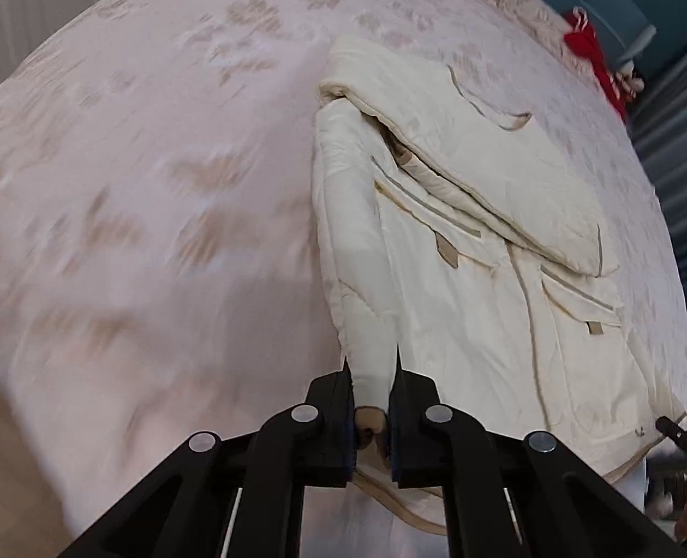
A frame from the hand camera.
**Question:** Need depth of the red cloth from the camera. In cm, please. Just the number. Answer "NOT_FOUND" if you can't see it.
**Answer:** 104

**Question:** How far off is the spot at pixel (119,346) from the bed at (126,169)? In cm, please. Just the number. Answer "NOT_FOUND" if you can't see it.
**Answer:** 14

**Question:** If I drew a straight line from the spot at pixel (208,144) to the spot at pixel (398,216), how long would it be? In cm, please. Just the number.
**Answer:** 18

